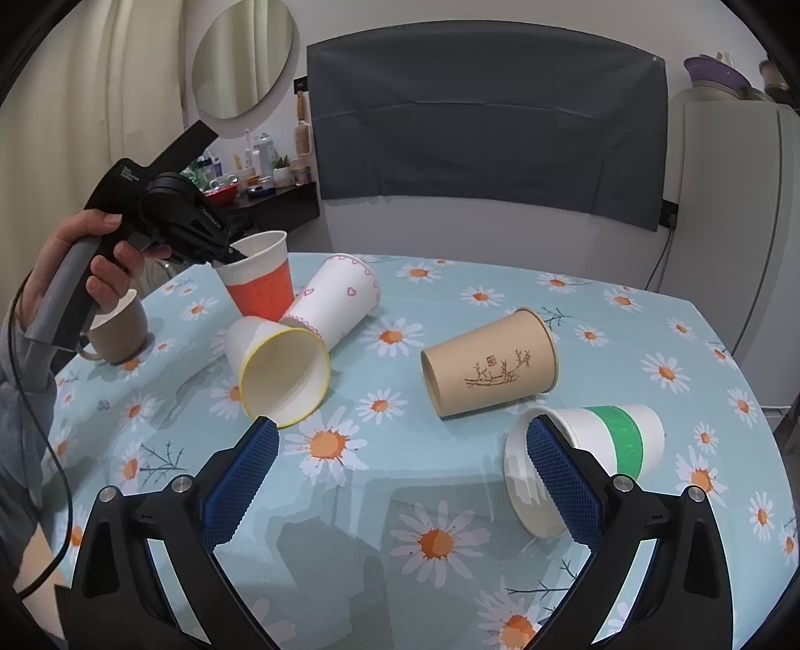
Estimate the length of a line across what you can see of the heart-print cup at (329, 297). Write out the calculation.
True size ≈ 6.2 cm
Endpoints: (309, 282), (359, 320)
Apparent size = √((359 − 309)² + (320 − 282)²) = 63 px
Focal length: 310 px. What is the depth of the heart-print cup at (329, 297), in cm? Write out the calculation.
Distance = focal length × true size / apparent size = 310 × 6.2 / 63 = 30.5 cm
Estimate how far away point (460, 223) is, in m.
0.92
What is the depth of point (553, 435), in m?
0.09
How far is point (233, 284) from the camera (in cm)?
25.0
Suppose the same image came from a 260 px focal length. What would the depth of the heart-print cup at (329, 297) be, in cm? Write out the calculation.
Distance = focal length × true size / apparent size = 260 × 6.2 / 63 = 25.6 cm
